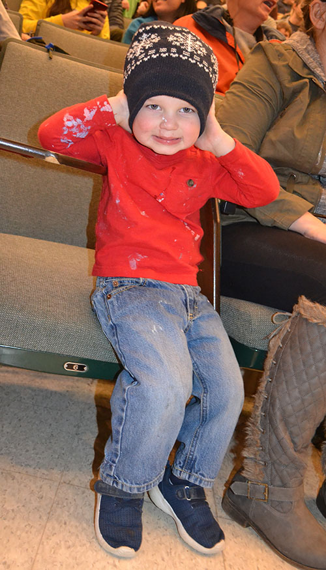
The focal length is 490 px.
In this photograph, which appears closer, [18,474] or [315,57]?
[18,474]

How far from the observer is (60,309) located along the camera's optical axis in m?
1.06

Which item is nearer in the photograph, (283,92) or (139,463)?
(139,463)

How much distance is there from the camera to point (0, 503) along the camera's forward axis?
106 cm

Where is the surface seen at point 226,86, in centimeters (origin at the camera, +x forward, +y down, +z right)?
(204, -82, 26)

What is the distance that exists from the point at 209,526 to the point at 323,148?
100 centimetres

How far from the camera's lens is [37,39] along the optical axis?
1.84 meters

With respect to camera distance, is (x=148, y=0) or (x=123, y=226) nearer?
(x=123, y=226)

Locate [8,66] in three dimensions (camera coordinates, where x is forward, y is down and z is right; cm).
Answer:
(162, -72, -51)

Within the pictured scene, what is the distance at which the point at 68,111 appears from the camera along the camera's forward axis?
3.64 feet

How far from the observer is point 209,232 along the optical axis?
1.26 meters

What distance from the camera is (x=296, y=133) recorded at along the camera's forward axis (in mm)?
1342

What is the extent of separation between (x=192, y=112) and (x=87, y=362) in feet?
1.94

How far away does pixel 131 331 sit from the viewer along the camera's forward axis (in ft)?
3.28

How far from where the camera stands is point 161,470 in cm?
101

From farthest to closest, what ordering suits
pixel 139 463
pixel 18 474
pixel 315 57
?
pixel 315 57
pixel 18 474
pixel 139 463

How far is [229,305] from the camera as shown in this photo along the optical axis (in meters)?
1.26

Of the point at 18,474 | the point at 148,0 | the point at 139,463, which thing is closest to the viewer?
the point at 139,463

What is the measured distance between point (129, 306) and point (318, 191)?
27.2 inches

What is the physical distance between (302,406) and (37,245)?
81 centimetres

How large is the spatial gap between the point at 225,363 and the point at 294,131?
2.24ft

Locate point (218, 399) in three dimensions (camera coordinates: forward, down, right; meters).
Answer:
(1.06, 0.25, 0.12)

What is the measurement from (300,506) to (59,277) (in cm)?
77
